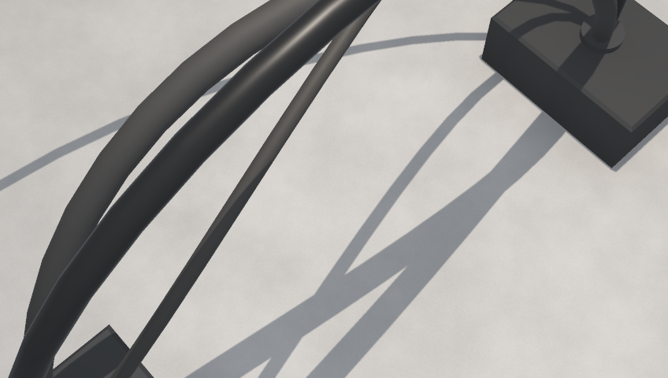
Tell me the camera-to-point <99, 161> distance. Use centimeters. 29.8 cm
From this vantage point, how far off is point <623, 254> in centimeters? 54.8 cm
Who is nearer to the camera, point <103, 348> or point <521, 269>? point <103, 348>
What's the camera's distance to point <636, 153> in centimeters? 57.8 cm
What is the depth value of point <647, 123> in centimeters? 54.8 cm
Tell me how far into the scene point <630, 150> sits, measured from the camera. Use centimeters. 57.4 cm
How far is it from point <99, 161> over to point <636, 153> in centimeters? 38.5 cm
